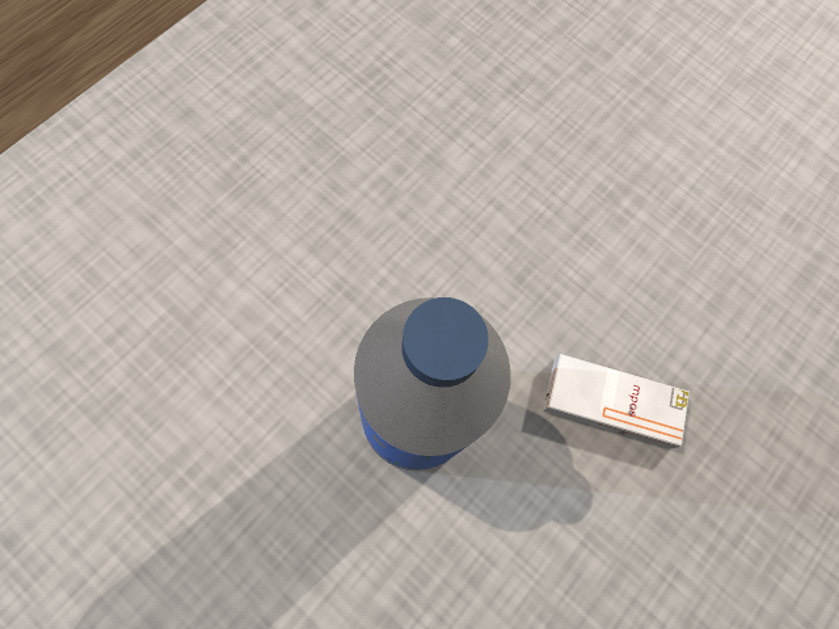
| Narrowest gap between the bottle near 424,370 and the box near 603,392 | 47 millimetres |
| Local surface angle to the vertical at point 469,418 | 30° |
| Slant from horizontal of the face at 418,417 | 60° |
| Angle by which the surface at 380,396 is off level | 60° |
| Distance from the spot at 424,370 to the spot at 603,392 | 209 millimetres |
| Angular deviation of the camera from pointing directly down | 18° |
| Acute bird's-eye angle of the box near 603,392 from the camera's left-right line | 16° |
